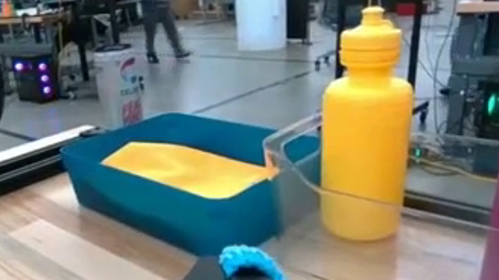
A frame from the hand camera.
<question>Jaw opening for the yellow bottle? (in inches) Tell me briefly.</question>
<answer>Something like 2.7 inches.</answer>
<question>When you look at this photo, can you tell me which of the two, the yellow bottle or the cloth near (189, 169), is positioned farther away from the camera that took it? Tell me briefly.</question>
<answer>The cloth is the farther one.</answer>
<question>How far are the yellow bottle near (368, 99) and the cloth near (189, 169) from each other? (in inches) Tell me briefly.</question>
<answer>Just about 8.8 inches.</answer>
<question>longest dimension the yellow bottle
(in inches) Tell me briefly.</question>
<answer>I'd say 7.2 inches.</answer>
